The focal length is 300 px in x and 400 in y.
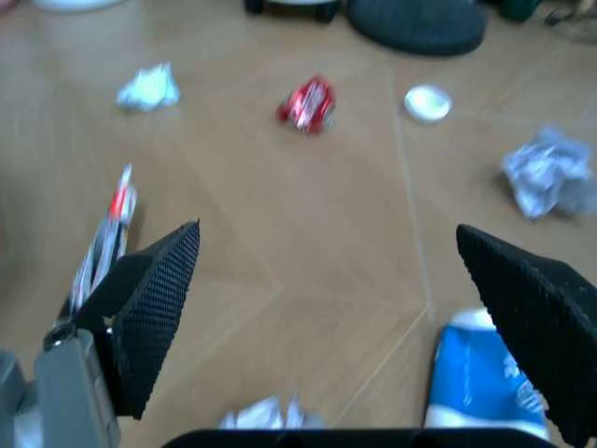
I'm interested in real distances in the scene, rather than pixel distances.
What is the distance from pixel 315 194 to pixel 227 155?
183mm

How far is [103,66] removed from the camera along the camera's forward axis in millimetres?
761

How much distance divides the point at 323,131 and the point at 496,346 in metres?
0.415

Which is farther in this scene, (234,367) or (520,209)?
(520,209)

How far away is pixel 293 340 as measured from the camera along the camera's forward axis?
1.237ft

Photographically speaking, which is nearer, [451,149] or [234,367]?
[234,367]

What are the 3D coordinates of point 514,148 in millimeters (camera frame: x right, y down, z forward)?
(439, -115, 595)

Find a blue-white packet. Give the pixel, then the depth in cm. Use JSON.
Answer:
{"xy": [480, 379], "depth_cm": 31.3}

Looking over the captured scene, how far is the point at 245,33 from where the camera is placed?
883 millimetres

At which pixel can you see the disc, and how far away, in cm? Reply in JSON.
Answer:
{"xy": [426, 102], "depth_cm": 65.3}

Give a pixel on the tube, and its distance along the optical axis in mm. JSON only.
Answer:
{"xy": [107, 244], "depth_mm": 393}

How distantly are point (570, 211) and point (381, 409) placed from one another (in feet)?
1.442

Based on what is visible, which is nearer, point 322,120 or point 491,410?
point 491,410

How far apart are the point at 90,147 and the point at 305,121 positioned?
42.2 cm

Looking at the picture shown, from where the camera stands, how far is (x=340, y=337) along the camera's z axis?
1.247 ft

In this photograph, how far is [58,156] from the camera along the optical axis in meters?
0.565

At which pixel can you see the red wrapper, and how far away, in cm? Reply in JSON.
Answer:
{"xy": [309, 102], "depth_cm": 59.2}

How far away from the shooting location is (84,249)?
17.60 inches

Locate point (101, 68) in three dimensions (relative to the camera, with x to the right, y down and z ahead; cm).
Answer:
(-49.4, -29.9, 75.7)

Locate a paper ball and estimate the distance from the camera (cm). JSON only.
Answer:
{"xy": [546, 172], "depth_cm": 46.1}

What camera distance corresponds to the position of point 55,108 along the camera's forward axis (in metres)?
0.652

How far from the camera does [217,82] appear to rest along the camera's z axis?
72.1 cm
